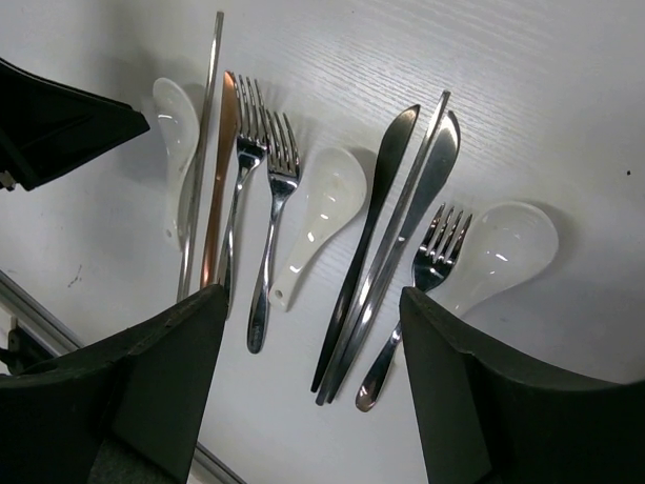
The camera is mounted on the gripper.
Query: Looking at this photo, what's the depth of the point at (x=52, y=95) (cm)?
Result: About 24.7 cm from the camera.
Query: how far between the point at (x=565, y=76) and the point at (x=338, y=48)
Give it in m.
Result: Roughly 0.125 m.
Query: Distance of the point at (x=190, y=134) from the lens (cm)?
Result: The depth is 30.4 cm.
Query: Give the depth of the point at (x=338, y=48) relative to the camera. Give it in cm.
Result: It's 24.7 cm away.
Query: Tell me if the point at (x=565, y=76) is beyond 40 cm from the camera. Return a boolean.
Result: false
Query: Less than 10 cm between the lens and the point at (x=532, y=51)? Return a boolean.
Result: false
